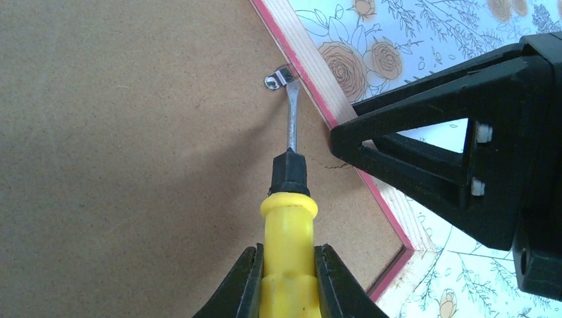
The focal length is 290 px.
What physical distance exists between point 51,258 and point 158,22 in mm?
94

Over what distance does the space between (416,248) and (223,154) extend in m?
0.130

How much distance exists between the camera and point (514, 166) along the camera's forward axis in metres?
0.094

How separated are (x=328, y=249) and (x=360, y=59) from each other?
0.135 m

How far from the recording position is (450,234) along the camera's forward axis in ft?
0.634

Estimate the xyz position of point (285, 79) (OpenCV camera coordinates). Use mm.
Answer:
(2, -39, 141)

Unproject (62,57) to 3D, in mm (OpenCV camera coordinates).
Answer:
(-78, -35, 101)

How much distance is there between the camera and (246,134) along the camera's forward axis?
12.7cm

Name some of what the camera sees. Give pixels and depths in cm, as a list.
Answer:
- yellow-handled screwdriver [289, 232]: 8.6 cm
- small metal clip [279, 78]: 13.9 cm

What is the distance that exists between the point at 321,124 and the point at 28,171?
4.70 inches

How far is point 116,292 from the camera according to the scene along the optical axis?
97 millimetres

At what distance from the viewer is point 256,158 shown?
0.128 meters

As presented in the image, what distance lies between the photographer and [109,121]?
0.341 feet

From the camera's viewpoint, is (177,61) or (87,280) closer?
(87,280)

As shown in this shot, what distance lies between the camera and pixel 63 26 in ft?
0.335

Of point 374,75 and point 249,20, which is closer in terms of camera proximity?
point 249,20

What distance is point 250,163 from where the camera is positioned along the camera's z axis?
0.414ft

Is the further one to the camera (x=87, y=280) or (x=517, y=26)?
(x=517, y=26)
